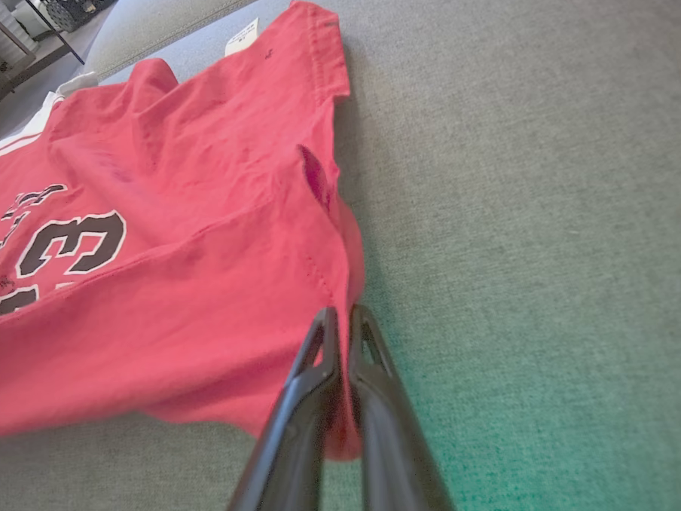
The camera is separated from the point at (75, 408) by 13.5 cm.
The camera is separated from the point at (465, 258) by 13.3 cm.
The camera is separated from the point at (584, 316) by 11.2 cm.
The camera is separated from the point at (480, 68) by 17.7 cm.
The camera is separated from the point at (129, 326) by 14.6 cm.
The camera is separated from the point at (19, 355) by 14.9 cm.
